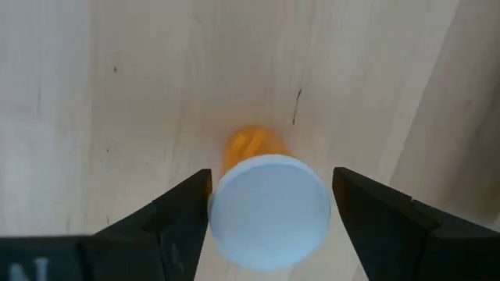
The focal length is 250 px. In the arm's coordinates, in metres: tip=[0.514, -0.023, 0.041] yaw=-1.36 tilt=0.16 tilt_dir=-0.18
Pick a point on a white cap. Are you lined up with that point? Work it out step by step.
White cap: pixel (269, 211)
Spot straight below the gripper: (273, 181)
Error right in the picture: about -0.005 m
Error up in the picture: about -0.001 m
Picture right, in the arm's axes = (cos(yaw), sin(yaw)) = (cos(-1.36), sin(-1.36)) = (0.209, -0.978)
Picture up, in the arm's axes = (-sin(yaw), cos(yaw)) = (0.978, 0.209)
Move = error right * picture right + error up * picture up = -0.005 * (0.209, -0.978) + (-0.001) * (0.978, 0.209) = (-0.002, 0.005) m
New position = tip + move = (0.514, -0.023) + (-0.002, 0.005) = (0.512, -0.018) m
Distance to move = sqrt((-0.002)^2 + 0.005^2) = 0.005 m
Lined up (within 0.02 m)? 0.005 < 0.02, so yes
